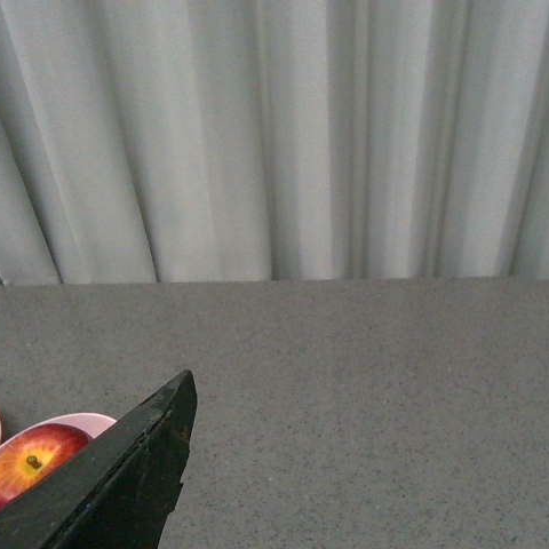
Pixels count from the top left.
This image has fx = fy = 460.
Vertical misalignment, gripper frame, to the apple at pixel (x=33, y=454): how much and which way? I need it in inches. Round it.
down by 9

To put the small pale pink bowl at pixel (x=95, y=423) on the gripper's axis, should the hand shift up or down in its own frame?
down

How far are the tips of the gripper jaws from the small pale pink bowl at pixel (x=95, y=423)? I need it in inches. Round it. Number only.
16

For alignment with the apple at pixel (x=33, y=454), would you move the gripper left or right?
left

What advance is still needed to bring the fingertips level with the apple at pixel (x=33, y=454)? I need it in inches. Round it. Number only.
6

